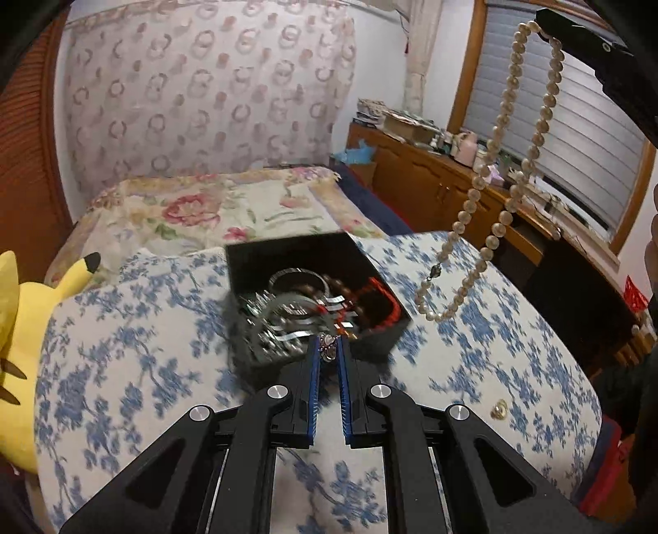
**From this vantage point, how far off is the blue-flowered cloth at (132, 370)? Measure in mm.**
164 mm

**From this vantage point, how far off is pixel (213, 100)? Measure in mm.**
1334 mm

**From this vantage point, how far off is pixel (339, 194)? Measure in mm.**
1160 mm

